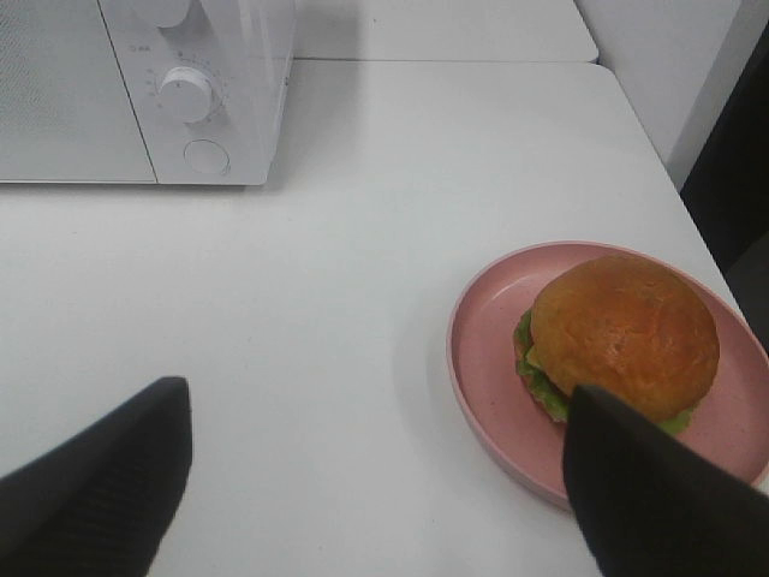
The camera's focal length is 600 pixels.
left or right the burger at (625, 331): Right
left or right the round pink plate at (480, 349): Right
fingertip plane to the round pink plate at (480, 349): 26.4 centimeters
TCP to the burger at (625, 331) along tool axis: 17.7 centimeters
